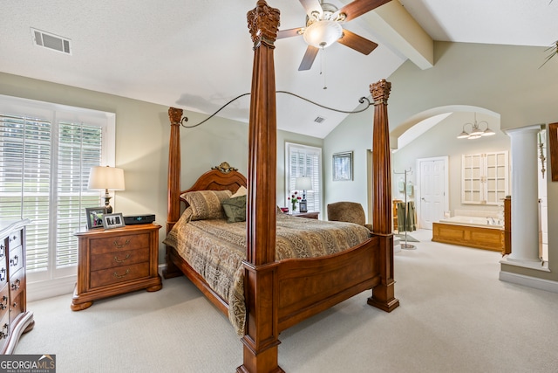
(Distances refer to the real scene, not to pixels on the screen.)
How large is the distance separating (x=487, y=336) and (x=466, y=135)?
194 inches

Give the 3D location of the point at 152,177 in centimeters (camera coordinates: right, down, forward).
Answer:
(-190, -13, 344)

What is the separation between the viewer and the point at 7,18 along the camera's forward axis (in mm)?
2035

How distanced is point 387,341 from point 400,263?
2.31 meters

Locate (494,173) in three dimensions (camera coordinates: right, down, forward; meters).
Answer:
(5.72, -0.35, 6.09)

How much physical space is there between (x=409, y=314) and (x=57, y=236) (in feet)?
13.4

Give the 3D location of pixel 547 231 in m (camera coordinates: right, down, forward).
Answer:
(3.37, 0.56, 2.88)

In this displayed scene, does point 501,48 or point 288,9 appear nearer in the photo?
point 288,9

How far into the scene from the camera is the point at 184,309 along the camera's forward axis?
7.87ft

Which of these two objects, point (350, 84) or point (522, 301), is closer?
point (522, 301)

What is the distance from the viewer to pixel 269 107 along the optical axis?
1511 mm

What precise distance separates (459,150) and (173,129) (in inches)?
297

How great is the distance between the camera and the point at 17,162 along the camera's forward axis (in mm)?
2562

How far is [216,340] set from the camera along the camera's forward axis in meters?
1.93

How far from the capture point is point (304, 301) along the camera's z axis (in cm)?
182

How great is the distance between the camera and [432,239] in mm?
5441

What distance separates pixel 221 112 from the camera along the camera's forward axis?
4055 mm

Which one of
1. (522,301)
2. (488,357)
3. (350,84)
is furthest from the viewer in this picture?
(350,84)

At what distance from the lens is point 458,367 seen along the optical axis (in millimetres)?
1619

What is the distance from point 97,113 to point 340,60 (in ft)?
11.9

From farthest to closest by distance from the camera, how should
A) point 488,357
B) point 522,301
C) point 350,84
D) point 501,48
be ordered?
point 350,84 → point 501,48 → point 522,301 → point 488,357

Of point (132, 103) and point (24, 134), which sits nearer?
point (24, 134)

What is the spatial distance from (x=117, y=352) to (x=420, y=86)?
17.3 ft
